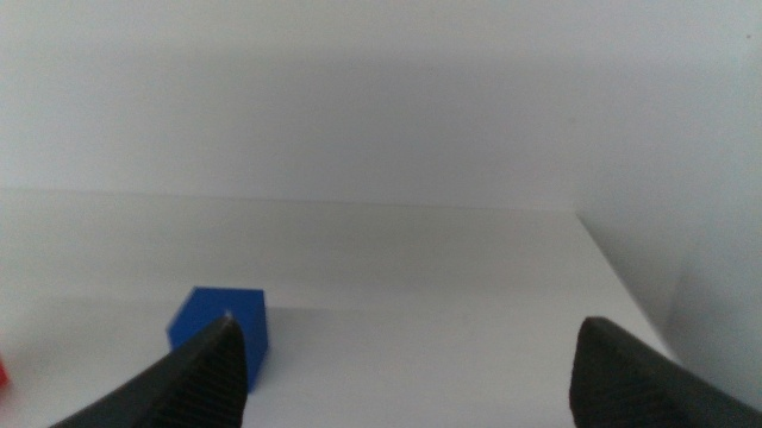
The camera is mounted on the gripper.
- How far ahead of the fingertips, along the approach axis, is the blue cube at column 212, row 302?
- Moving straight along its axis, the tool tip reaches the level of the blue cube at column 212, row 302 after 23.0 cm.
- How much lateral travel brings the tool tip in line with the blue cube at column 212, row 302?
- The left-right offset of the blue cube at column 212, row 302 with respect to the end effector is 12.3 cm to the left.
